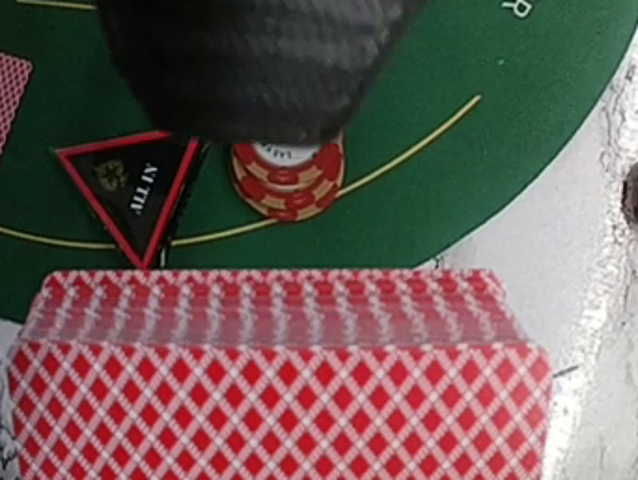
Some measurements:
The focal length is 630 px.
Prompt: please estimate depth for the triangle marker located at (135, 172)
Report lengths in mm.
Response: 227 mm

Prompt: What distance is the spot at (360, 398) from the camera at? Report lengths in mm.
Response: 65 mm

Prompt: Verify: the spot at (461, 66) has smaller depth from the camera than the spot at (515, 389).
Response: Nope

Prompt: What depth does the camera see the spot at (465, 419) at? Report lengths in mm.
Response: 65 mm

Prompt: distance from camera to the spot at (62, 460)? Report lengths in mm.
Response: 66 mm

Prompt: What is the direct line distance between the spot at (515, 389) and the spot at (433, 14)? Report lengths in mm.
Response: 198 mm

Prompt: distance camera the spot at (433, 14)
Report lengths in mm.
Response: 233 mm

Prompt: Distance of the spot at (465, 245) from the lens? Report lengths in mm.
Response: 235 mm

